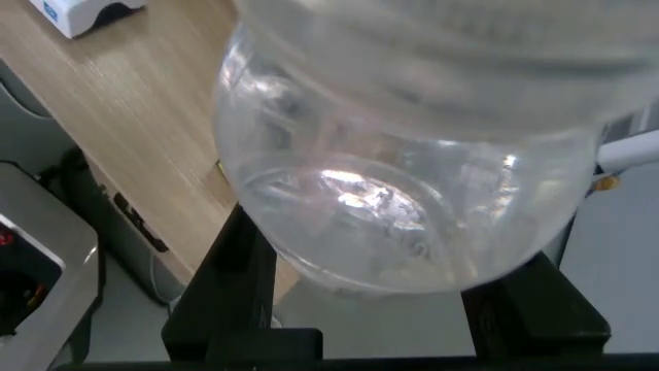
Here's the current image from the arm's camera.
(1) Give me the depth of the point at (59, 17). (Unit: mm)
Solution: 371
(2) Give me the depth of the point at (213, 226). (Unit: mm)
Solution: 447
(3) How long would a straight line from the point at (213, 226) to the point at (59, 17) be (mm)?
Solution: 293
